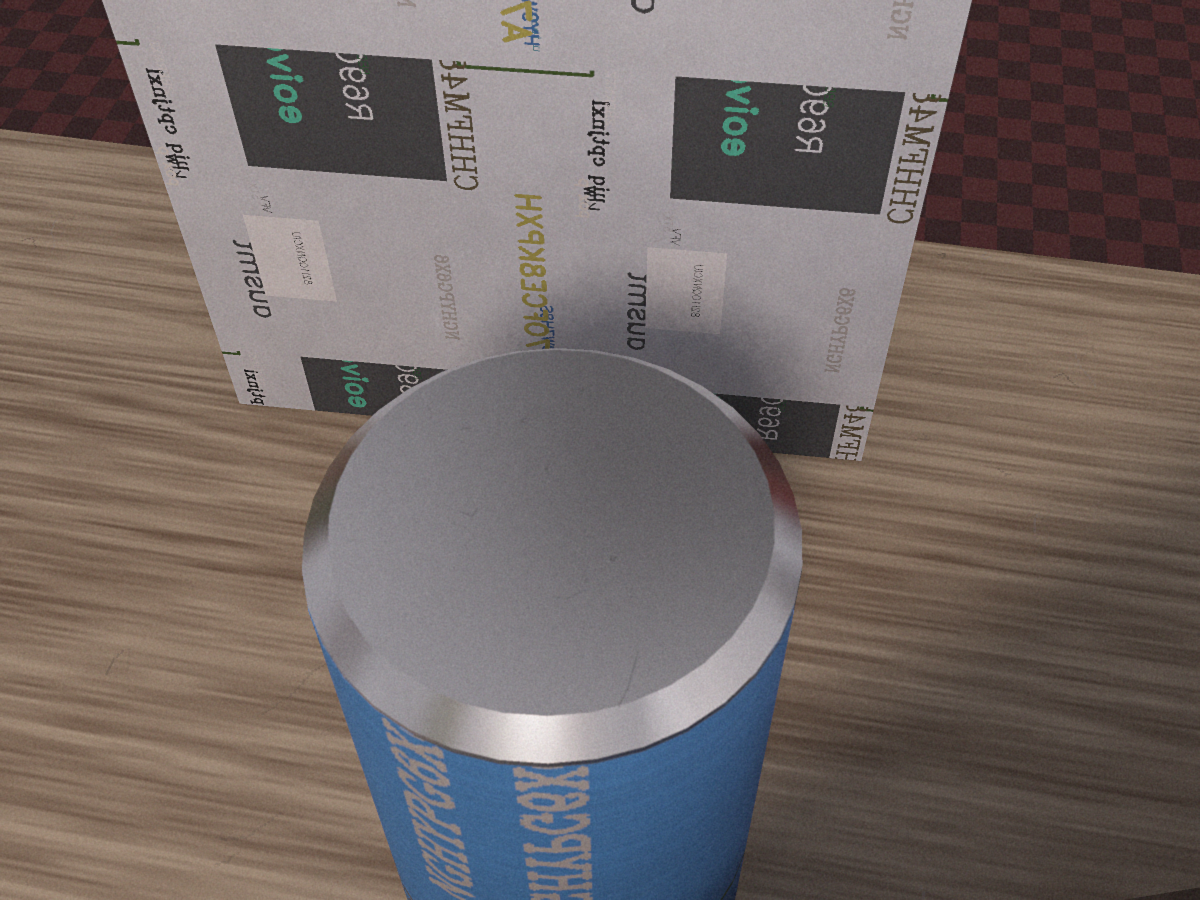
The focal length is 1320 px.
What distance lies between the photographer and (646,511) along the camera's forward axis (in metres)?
0.17

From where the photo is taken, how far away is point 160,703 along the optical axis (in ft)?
0.96

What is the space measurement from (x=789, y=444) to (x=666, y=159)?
93mm

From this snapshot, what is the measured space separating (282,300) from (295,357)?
0.066ft

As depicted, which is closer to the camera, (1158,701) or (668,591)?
(668,591)

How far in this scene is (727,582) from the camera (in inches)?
6.52

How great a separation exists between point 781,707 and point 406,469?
142 millimetres

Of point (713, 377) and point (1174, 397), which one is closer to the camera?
point (713, 377)

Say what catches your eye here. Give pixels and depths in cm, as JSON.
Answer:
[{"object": "can", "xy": [557, 626], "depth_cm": 16.2}]

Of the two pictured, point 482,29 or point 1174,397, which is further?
point 1174,397

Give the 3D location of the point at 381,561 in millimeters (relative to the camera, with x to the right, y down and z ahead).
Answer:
(-28, 14, 168)

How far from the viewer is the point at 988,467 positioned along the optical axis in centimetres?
33.2

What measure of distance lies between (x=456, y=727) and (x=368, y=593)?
2.1 centimetres

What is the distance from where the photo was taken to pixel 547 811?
0.17m

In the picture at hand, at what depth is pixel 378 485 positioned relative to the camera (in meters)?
0.18

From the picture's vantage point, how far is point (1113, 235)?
1488 mm

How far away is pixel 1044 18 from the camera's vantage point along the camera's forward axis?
1.75m

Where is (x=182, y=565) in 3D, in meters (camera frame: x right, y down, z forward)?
(-0.100, 0.028, 0.316)
